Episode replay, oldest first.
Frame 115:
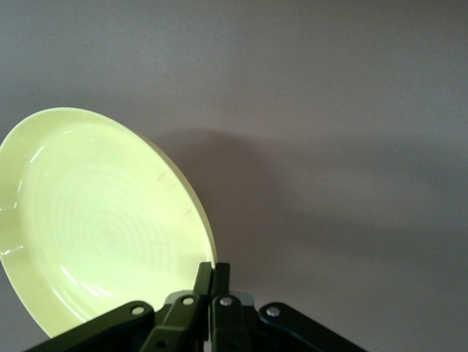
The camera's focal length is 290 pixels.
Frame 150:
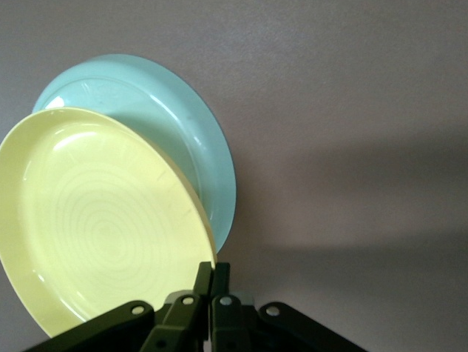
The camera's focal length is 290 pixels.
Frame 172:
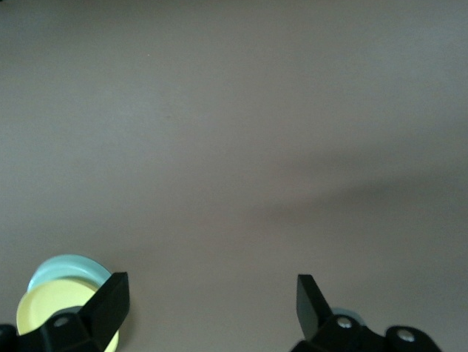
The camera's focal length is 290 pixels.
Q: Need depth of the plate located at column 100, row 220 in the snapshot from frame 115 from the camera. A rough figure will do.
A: 8in.
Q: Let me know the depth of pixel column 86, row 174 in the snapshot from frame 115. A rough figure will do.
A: 8in.
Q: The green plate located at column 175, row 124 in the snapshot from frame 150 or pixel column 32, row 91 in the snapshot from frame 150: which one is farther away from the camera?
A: Pixel column 32, row 91 in the snapshot from frame 150.
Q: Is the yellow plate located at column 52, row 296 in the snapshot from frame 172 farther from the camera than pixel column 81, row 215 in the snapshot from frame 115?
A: Yep.
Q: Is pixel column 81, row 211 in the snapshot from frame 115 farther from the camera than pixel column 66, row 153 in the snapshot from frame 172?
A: Nope.
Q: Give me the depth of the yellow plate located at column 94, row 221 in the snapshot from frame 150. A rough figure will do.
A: 8in.
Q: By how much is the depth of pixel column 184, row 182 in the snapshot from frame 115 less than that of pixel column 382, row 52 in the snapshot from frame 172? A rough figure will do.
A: 11in.
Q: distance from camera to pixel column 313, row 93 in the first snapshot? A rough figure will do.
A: 11in.
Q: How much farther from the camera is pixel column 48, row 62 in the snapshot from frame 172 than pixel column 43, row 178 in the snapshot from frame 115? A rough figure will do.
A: 11in.
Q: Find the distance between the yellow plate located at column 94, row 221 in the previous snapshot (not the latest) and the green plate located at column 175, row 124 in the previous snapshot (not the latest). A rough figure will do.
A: 4in.
